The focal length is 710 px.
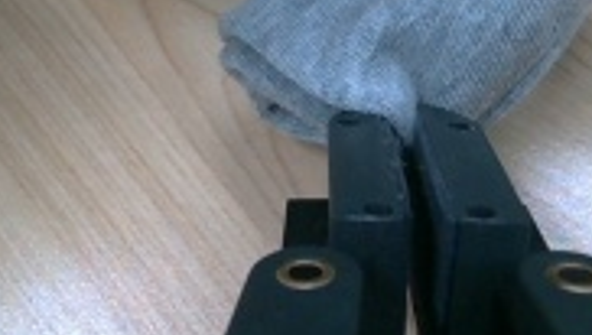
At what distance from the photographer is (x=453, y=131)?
90mm

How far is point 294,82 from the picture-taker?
11.0 cm

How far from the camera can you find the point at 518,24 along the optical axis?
0.331 feet

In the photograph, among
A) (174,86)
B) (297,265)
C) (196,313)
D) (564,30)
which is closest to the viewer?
(297,265)

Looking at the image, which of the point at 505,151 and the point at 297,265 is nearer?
the point at 297,265

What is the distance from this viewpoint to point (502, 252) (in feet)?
0.235

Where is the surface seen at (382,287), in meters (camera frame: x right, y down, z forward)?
(0.009, 0.013, 0.074)

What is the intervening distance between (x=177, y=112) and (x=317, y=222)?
0.198ft

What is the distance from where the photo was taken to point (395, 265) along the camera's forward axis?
7.4 cm

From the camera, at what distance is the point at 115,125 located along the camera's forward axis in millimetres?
140

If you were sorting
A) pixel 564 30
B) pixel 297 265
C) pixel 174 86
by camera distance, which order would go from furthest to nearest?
pixel 174 86
pixel 564 30
pixel 297 265

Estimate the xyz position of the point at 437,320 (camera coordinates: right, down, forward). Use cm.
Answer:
(1.5, 1.6, 7.5)

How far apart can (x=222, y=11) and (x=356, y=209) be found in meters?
0.085

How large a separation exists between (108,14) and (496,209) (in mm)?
107

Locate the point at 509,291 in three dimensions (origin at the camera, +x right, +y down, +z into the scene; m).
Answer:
(0.021, 0.012, 0.069)

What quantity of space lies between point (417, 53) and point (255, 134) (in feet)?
0.146

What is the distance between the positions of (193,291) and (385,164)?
0.178 feet

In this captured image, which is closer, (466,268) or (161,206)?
(466,268)

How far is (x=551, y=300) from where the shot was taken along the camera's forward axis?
63 millimetres

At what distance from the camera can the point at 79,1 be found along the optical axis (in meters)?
0.155

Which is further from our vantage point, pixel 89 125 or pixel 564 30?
pixel 89 125

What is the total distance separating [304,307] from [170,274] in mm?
66

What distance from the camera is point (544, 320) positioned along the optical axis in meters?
0.061
